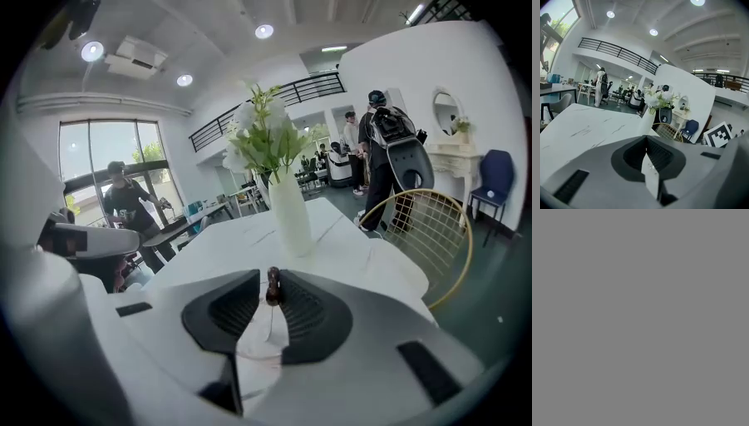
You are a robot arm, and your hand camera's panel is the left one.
Find the distance between point (202, 128) and the camera. Answer: The depth is 13.8 feet.
Tell me the distance from the viewpoint to point (210, 151). Answer: Estimated at 14.6 feet.
So how far away from us is point (166, 169) in this picture? Answer: Approximately 12.4 feet.
Compute the depth of point (201, 195) in camera coordinates. Answer: Close to 16.2 feet.
How much distance separates the camera from point (205, 108)? Answer: The camera is 13.0 feet from point (205, 108).
Checking: how far is point (184, 148) from my camera right now? Answer: 14.1 feet, roughly.
